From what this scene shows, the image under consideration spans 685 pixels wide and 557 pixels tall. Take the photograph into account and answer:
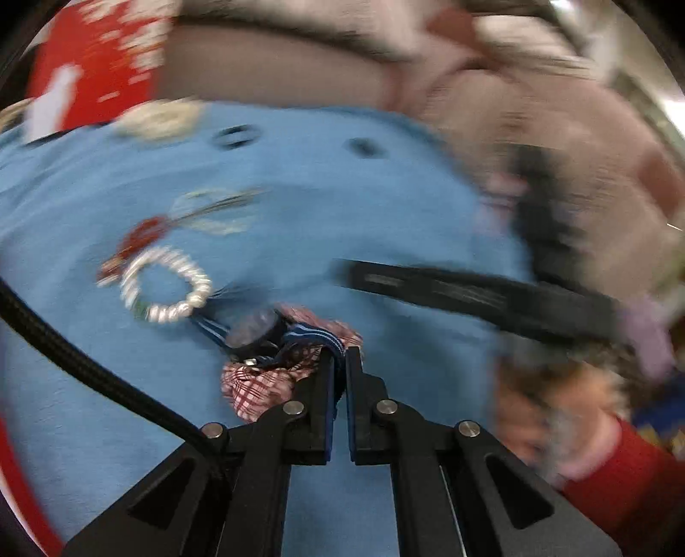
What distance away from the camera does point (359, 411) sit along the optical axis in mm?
77

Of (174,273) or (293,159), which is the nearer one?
(174,273)

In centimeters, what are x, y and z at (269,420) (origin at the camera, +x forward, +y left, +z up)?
(7.0, 2.2, -4.0)

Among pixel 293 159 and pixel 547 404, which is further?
pixel 293 159

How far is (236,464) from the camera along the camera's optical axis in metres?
0.057

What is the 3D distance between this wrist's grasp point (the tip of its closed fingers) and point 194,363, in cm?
9.1

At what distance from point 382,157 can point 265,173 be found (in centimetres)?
23.0

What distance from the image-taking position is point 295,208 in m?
0.248

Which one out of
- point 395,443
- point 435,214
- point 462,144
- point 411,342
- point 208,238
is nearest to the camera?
point 395,443

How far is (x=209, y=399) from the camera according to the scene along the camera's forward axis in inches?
5.13

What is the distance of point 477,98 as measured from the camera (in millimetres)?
488

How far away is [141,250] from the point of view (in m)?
0.158

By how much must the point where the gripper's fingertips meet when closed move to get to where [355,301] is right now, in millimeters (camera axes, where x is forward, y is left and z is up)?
(85, -13, 22)

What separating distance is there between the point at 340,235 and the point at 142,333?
0.629 ft

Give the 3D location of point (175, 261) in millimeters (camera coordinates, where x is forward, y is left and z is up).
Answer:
(166, 122, 18)

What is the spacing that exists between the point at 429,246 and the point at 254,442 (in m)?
0.292

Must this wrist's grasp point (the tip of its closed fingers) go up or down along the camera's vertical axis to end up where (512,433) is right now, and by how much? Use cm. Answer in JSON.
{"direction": "down", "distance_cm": 5.7}

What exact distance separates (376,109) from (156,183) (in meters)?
0.570

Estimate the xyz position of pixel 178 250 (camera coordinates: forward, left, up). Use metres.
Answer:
(0.173, 0.124, 0.027)

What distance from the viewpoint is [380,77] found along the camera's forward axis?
0.505 metres

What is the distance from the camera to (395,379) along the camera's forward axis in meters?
0.187

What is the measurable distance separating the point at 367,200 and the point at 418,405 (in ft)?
0.772

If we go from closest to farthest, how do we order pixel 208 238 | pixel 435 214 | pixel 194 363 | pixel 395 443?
pixel 395 443, pixel 194 363, pixel 208 238, pixel 435 214

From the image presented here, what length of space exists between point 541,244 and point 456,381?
0.149 m

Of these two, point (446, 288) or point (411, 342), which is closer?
point (446, 288)

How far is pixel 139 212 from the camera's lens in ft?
0.555

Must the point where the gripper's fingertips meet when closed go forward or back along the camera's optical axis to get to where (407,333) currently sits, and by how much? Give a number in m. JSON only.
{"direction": "forward", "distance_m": 0.086}
